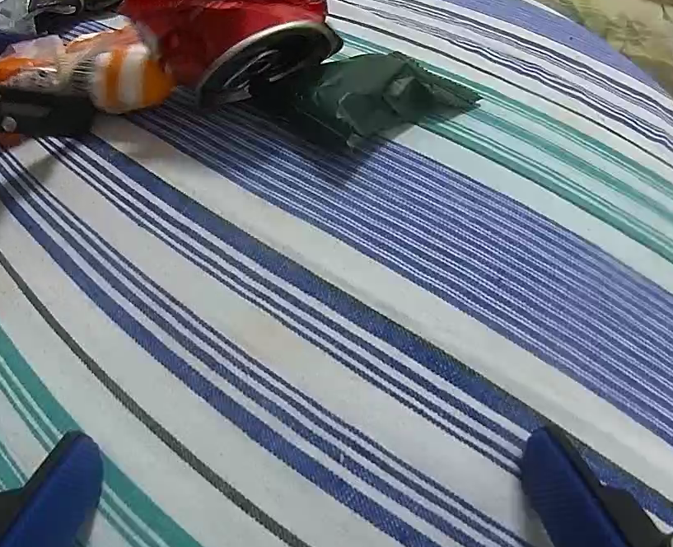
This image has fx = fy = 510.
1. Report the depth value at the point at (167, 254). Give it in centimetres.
The camera is 14.7 cm from the point at (167, 254).
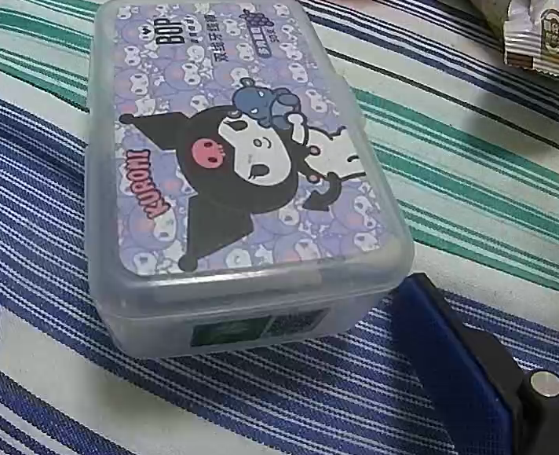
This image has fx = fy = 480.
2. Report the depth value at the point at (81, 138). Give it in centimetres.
The camera is 13.1 cm from the point at (81, 138).
